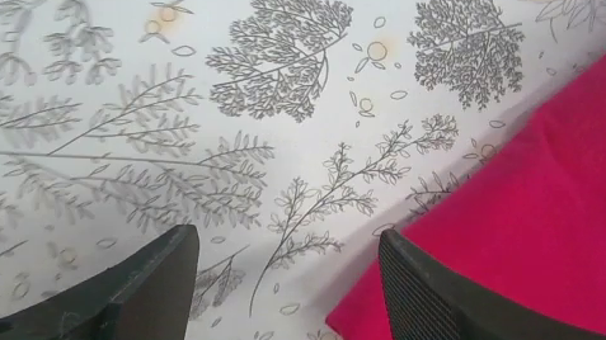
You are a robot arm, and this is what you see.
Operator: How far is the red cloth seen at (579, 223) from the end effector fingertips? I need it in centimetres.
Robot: 15.2 cm.
